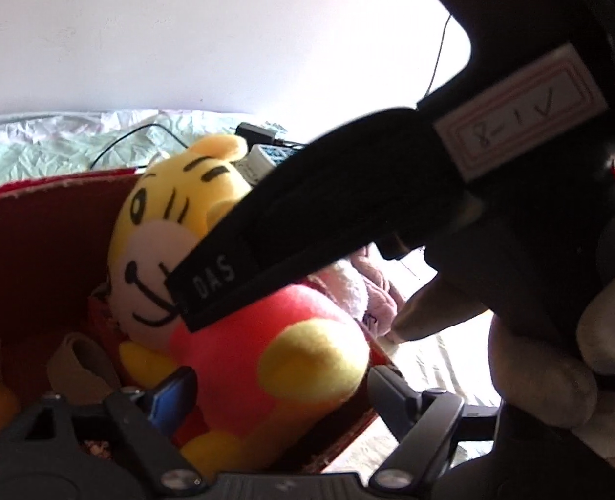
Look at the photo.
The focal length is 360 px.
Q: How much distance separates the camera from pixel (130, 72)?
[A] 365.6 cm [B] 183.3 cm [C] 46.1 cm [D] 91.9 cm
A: C
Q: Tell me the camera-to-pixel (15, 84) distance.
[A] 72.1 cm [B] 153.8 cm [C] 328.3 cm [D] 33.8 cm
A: D
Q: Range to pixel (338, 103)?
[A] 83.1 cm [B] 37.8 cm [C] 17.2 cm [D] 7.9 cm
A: A
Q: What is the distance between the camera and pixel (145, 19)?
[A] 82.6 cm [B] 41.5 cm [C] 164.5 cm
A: B
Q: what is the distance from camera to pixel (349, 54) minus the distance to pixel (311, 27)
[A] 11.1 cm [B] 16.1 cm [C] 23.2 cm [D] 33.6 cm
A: A
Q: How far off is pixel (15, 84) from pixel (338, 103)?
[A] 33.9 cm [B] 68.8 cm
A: B
